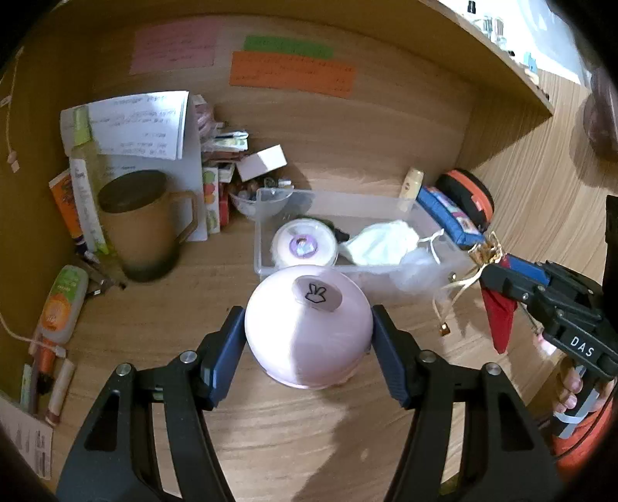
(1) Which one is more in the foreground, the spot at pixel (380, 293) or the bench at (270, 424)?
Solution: the bench at (270, 424)
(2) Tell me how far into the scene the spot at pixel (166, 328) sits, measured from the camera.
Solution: 20.9 centimeters
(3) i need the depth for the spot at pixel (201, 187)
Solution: 27.5 centimeters
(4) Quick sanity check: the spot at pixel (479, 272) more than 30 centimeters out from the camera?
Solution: no
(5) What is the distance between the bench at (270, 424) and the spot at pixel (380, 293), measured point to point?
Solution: 18.1 centimeters
